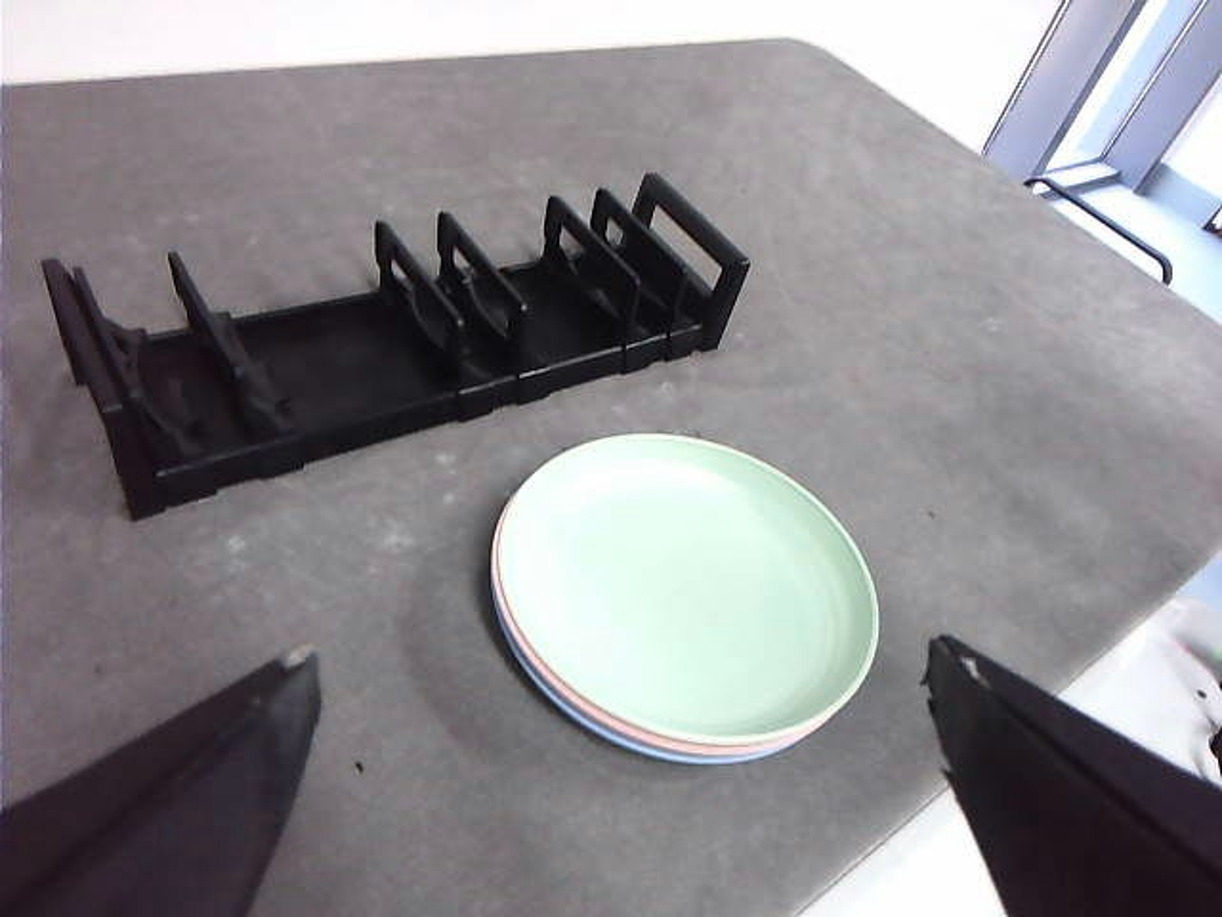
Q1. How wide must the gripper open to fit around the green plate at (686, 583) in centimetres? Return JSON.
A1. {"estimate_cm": 20.3}

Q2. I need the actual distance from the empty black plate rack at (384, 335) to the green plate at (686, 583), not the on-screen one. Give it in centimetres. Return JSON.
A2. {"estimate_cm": 25.8}

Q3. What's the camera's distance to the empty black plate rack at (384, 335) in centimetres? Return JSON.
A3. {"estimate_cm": 56.8}

